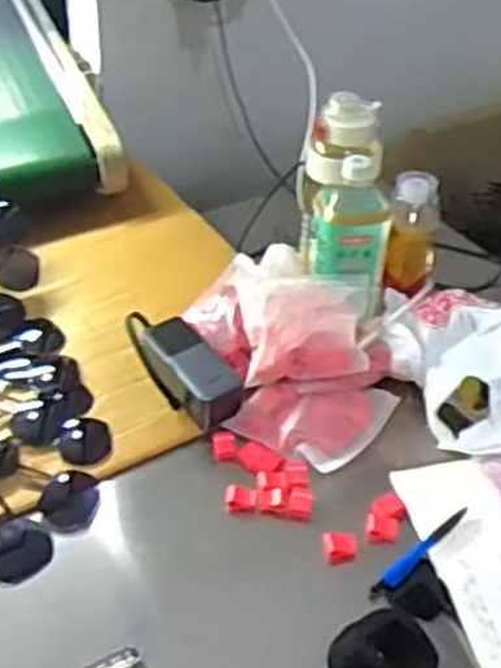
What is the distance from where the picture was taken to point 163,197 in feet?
3.87

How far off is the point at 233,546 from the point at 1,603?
0.32 m

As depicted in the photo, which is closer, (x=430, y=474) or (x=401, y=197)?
(x=430, y=474)

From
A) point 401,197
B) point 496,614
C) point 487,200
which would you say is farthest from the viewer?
point 487,200

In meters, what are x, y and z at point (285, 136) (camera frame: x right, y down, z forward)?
(0.053, -0.301, 1.278)

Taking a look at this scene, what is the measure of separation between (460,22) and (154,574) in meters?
1.33

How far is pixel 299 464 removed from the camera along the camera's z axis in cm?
88.9

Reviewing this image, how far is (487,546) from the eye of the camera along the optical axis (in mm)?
810

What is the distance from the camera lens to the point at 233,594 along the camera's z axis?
1.05 metres

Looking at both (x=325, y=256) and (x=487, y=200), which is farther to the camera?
(x=487, y=200)

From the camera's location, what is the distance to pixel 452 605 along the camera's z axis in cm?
75.8

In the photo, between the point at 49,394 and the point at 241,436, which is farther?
the point at 49,394

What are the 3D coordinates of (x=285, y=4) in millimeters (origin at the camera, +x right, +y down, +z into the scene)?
(60, -570, 1440)

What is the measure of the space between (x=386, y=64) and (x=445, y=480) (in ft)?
3.57

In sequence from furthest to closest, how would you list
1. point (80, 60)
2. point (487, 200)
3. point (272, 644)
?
point (487, 200)
point (80, 60)
point (272, 644)

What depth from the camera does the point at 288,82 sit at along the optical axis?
1272mm

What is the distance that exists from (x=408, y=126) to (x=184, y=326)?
0.91 meters

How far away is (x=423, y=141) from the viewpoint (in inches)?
66.88

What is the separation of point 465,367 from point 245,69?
0.58m

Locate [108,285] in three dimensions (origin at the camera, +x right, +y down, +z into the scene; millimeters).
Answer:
(-183, -63, 1079)

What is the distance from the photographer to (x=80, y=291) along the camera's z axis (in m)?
1.07

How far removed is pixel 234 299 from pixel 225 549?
0.30m

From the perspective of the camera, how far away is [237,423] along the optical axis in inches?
35.68
